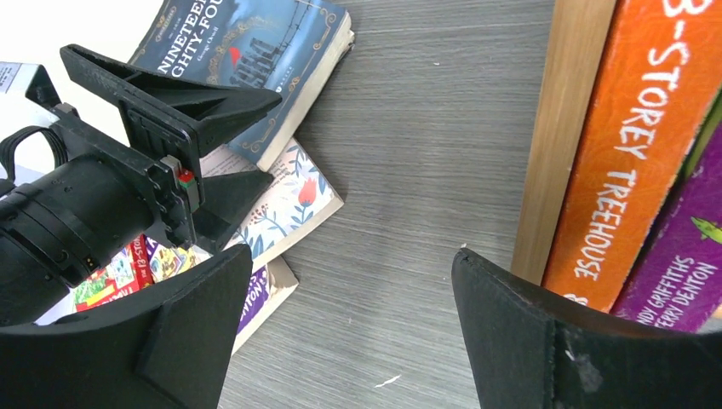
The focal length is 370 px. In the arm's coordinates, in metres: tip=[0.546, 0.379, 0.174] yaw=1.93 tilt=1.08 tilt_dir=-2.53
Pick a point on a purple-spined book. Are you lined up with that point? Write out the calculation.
Purple-spined book: at (670, 297)
Going straight down, the gripper lands at: (435, 258)
Error right in the image ≈ 0.107 m
Error up in the image ≈ -0.016 m
Image right, in the arm's axes = (cos(yaw), sin(yaw)) = (cos(1.93), sin(1.93)) = (-0.352, 0.936)
Image up, in the arm's axes = (-sin(yaw), cos(yaw)) = (-0.936, -0.352)
Move = error right * image right + error up * image up = 0.107 * (-0.352, 0.936) + (-0.016) * (-0.936, -0.352) = (-0.023, 0.106) m
Target = tip + move = (0.546, 0.379) + (-0.023, 0.106) = (0.523, 0.485) m
Length of the move = sqrt((-0.023)^2 + 0.106^2) = 0.108 m
Lined up (within 0.02 m)? 0.108 >= 0.02, so no
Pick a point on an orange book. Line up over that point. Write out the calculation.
Orange book: at (660, 70)
Going straight down, the gripper lands at: (435, 258)
Error right in the image ≈ 0.095 m
Error up in the image ≈ 0.038 m
Image right, in the arm's axes = (cos(yaw), sin(yaw)) = (cos(1.93), sin(1.93)) = (-0.352, 0.936)
Image up, in the arm's axes = (-sin(yaw), cos(yaw)) = (-0.936, -0.352)
Move = error right * image right + error up * image up = 0.095 * (-0.352, 0.936) + 0.038 * (-0.936, -0.352) = (-0.069, 0.076) m
Target = tip + move = (0.546, 0.379) + (-0.069, 0.076) = (0.477, 0.455) m
Length of the move = sqrt((-0.069)^2 + 0.076^2) = 0.103 m
Lined up before the move (within 0.02 m)? 0.103 >= 0.02, so no
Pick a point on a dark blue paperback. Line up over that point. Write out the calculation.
Dark blue paperback: at (244, 43)
Going straight down, the gripper lands at: (435, 258)
Error right in the image ≈ -0.152 m
Error up in the image ≈ 0.192 m
Image right, in the arm's axes = (cos(yaw), sin(yaw)) = (cos(1.93), sin(1.93)) = (-0.352, 0.936)
Image up, in the arm's axes = (-sin(yaw), cos(yaw)) = (-0.936, -0.352)
Move = error right * image right + error up * image up = -0.152 * (-0.352, 0.936) + 0.192 * (-0.936, -0.352) = (-0.126, -0.210) m
Target = tip + move = (0.546, 0.379) + (-0.126, -0.210) = (0.420, 0.169) m
Length of the move = sqrt((-0.126)^2 + (-0.210)^2) = 0.245 m
Lined up before the move (within 0.02 m)? 0.245 >= 0.02, so no
